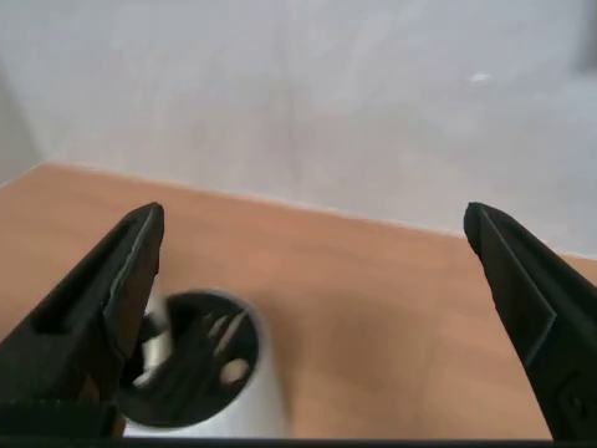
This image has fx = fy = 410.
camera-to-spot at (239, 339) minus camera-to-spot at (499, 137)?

-24.6 cm

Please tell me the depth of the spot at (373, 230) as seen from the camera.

77.6 cm

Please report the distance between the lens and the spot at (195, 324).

39.5 cm

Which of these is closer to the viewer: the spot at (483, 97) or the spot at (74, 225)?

the spot at (483, 97)

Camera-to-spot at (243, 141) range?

82.7 cm

